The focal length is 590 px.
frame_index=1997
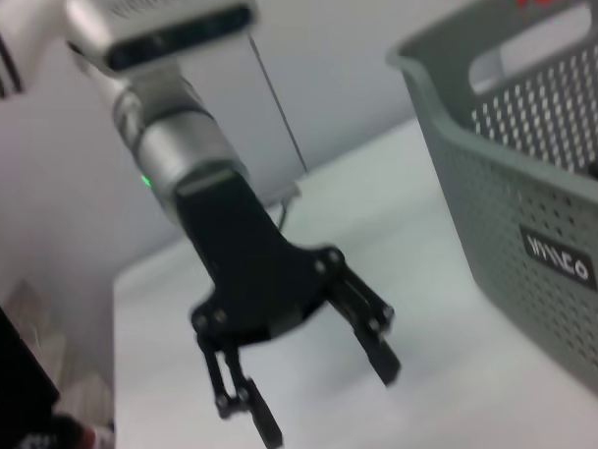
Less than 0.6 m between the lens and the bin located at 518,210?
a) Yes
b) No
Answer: a)
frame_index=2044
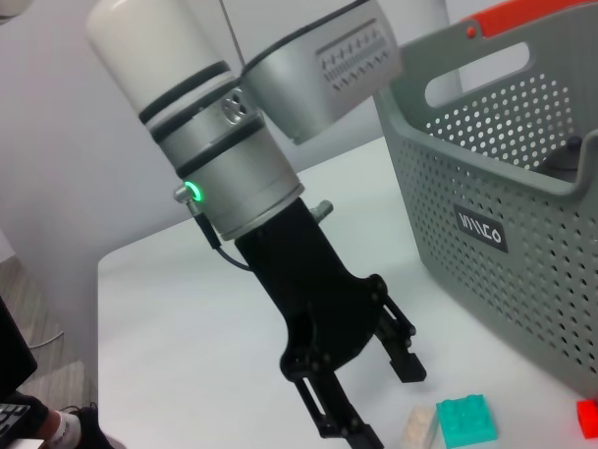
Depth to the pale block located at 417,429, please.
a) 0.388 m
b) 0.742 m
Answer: a)
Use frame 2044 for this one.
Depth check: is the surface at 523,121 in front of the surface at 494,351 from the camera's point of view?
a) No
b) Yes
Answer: a)
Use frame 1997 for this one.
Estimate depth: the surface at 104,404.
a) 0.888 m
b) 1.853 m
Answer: b)
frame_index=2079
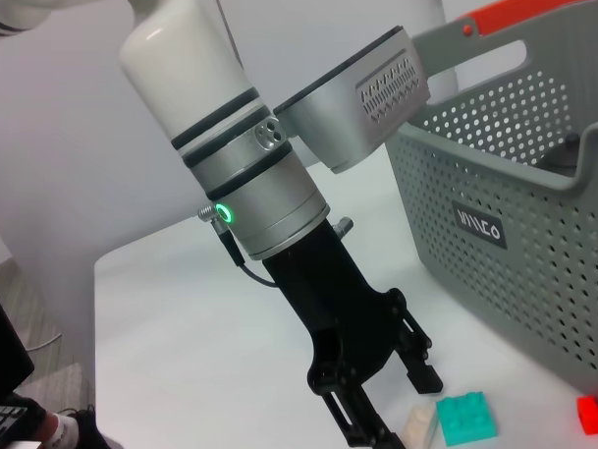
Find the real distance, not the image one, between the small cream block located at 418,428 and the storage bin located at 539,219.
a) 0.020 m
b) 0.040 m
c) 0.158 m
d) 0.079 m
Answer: c)
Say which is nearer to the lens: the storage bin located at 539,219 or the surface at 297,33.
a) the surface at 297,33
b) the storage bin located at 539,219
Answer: b)
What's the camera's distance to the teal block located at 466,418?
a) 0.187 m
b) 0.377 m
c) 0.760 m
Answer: b)
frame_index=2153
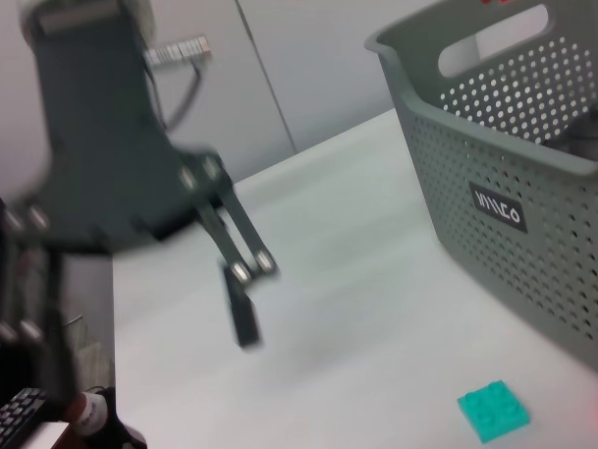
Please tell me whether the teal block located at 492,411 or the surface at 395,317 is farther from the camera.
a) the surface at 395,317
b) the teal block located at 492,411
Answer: a)
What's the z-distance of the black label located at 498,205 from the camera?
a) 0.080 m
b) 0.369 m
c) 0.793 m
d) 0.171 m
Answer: b)
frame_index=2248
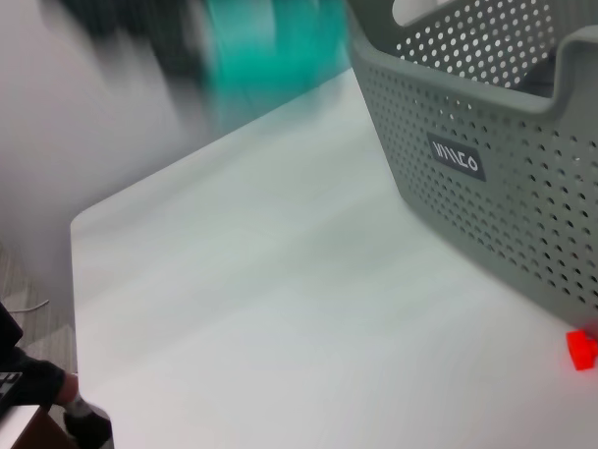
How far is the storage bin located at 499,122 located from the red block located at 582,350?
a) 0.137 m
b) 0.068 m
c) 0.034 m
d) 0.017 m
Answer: a)
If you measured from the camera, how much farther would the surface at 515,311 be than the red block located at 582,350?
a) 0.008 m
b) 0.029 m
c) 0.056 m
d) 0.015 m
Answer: c)
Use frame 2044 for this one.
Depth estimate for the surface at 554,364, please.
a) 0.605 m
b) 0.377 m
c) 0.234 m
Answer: b)
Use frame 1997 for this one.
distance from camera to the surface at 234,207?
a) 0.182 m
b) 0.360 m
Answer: b)
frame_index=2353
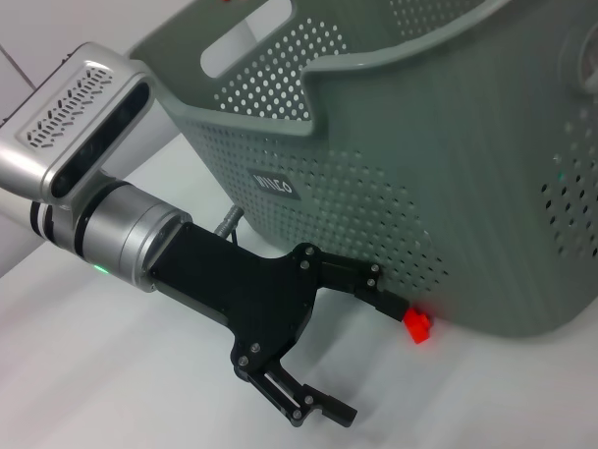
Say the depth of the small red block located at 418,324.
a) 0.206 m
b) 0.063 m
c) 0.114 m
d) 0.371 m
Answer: d)
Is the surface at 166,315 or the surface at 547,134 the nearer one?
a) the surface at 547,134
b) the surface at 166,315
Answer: a)
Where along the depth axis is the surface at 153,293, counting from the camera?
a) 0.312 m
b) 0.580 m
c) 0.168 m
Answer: b)
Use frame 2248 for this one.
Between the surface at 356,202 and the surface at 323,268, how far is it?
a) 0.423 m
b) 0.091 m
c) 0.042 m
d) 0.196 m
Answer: b)
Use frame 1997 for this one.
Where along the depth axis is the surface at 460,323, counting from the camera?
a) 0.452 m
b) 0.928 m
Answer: a)
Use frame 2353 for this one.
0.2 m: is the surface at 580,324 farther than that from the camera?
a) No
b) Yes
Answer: b)
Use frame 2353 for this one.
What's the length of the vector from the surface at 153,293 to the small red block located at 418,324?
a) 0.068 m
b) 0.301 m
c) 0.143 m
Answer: b)
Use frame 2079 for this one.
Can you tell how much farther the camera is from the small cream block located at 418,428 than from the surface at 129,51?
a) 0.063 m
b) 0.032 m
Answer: a)
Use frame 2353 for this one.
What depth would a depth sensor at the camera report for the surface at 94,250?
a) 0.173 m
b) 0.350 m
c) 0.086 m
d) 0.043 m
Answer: b)
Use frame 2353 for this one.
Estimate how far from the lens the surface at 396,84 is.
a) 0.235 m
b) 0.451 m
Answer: a)
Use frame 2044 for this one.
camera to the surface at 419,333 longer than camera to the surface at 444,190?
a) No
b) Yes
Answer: b)
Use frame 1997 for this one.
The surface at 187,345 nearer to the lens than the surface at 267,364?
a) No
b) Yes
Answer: a)
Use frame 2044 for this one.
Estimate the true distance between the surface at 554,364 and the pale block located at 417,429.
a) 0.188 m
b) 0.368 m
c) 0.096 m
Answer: c)
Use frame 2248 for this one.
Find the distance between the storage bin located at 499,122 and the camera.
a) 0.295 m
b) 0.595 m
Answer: a)
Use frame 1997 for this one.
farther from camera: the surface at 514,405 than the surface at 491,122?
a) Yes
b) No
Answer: b)
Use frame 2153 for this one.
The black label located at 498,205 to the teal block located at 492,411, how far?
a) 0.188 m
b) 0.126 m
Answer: b)
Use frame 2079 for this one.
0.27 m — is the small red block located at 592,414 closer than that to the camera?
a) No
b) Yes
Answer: a)
